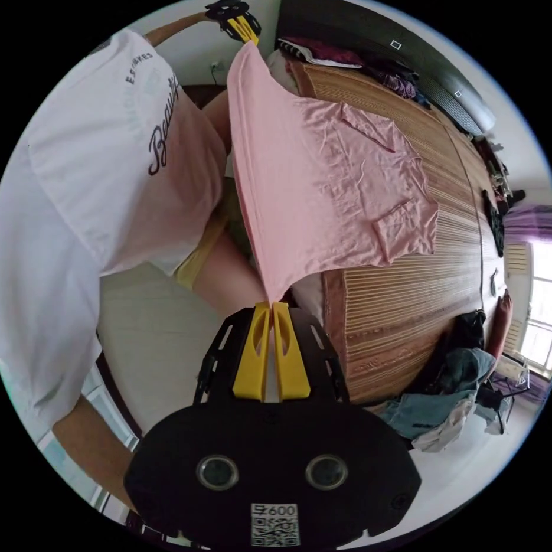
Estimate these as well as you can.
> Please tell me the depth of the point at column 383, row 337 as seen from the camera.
I'd say 0.502 meters.
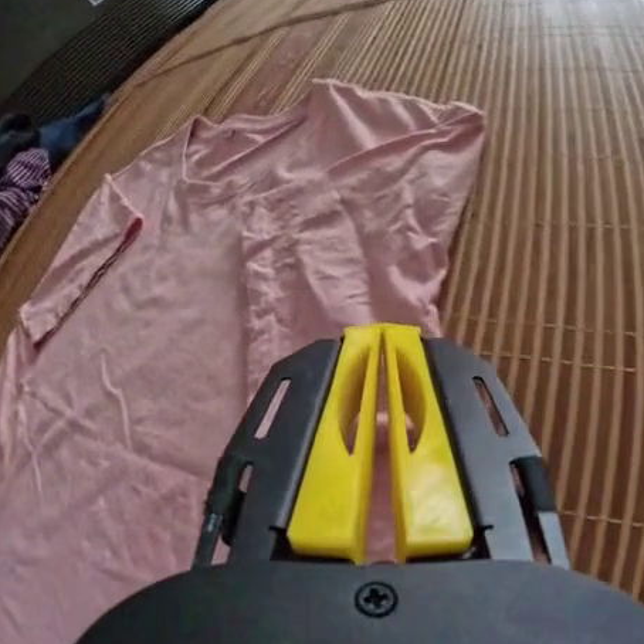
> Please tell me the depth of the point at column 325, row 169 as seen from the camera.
I'd say 0.573 meters.
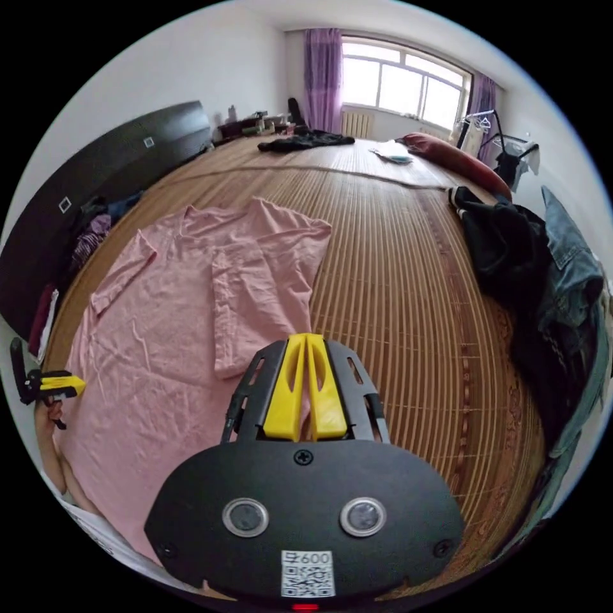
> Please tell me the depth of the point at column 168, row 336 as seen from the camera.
I'd say 0.392 meters.
